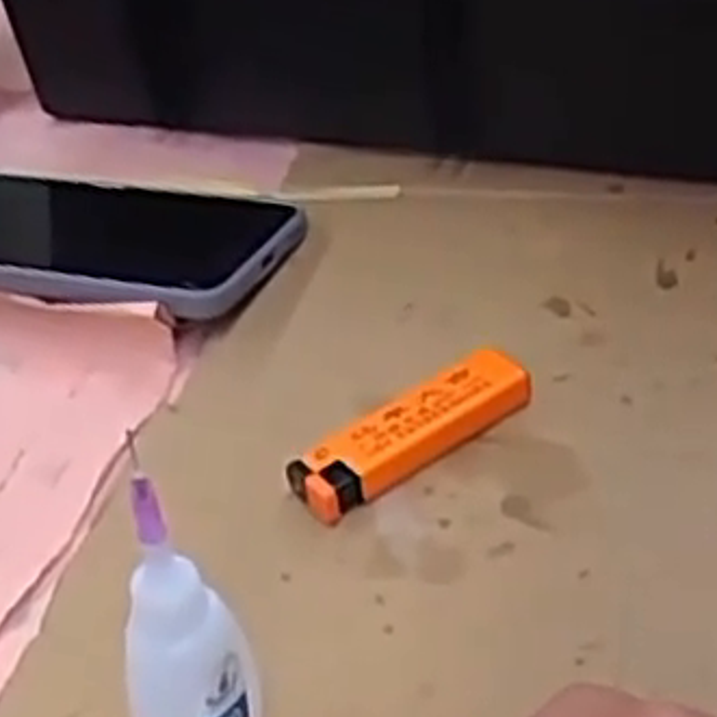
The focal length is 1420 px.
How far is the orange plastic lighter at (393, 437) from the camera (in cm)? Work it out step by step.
Endpoints: (300, 499), (520, 363)
Physical span ~ 7.9 cm
Apparent span = sqrt((520 - 300)**2 + (499 - 363)**2) = 259 px
Distance = focal length * physical span / apparent span = 1420 * 7.9 / 259 = 43.3 cm
